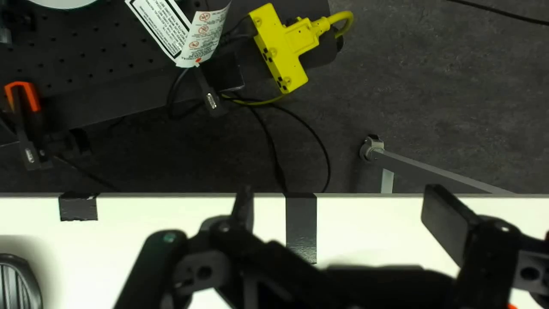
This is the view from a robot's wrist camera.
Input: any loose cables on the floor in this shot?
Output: Yes, there are dark cables running across the floor.
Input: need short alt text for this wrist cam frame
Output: Black gripper above a white tabletop edge and dark floor
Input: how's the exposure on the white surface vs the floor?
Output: The white surface is very bright and close to blown out, while the floor is quite dark.
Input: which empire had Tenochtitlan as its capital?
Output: Tenochtitlan was the capital of the Aztec Empire.
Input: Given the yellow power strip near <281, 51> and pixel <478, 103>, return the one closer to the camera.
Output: the yellow power strip near <281, 51>
